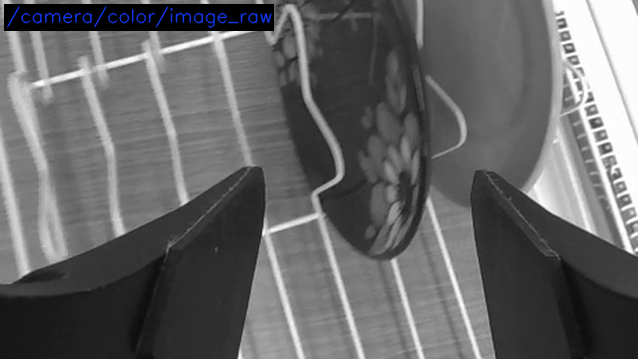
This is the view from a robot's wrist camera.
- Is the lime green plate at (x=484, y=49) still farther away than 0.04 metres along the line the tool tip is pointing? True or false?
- true
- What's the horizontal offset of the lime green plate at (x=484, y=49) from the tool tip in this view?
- Looks like 0.049 metres to the right.
